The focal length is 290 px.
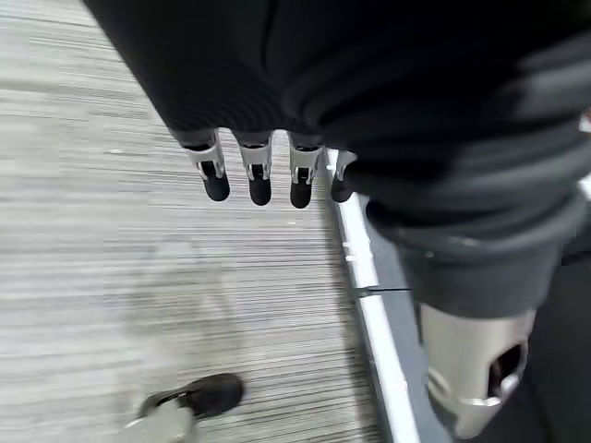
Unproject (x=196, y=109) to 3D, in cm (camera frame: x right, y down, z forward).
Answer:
(-3.1, -3.8, 8.4)

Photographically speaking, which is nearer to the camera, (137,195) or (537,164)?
(537,164)

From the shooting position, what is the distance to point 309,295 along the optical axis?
69.9 cm

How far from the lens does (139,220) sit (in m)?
0.658

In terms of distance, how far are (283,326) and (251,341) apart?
0.075 metres

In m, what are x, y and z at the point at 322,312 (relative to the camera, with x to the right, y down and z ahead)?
(0.049, 0.177, 0.692)

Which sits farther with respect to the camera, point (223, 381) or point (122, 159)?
point (122, 159)

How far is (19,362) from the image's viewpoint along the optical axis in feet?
1.659

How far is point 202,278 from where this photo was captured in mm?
645

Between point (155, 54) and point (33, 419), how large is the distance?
0.687 m

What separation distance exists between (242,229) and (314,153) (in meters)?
0.606

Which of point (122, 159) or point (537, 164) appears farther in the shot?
point (122, 159)

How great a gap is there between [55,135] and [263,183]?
781 millimetres

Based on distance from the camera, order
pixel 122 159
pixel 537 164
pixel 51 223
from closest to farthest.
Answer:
pixel 537 164
pixel 51 223
pixel 122 159

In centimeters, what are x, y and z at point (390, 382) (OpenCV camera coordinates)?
(15.6, 25.6, 51.8)

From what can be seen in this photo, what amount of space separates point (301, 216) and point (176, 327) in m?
0.396

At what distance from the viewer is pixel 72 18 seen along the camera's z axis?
33.33 inches

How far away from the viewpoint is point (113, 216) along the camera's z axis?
64.6 cm

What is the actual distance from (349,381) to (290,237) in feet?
1.187

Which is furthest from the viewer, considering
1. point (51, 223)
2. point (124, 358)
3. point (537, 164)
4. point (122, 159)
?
point (122, 159)

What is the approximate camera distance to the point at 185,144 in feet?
0.399

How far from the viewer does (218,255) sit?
674 millimetres

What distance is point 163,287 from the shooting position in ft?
2.022
